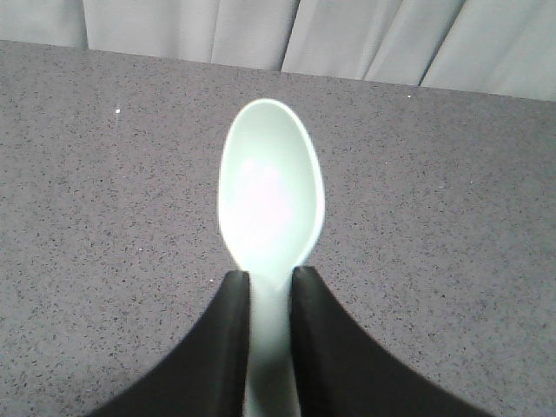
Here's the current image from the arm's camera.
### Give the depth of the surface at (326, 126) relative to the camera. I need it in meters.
0.581 m

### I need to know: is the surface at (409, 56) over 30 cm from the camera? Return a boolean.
true

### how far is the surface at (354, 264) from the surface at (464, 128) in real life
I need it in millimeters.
320 mm

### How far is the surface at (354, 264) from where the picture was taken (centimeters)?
44.6 cm

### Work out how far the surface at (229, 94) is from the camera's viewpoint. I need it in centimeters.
58.7 cm

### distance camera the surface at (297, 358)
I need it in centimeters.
10.4 cm

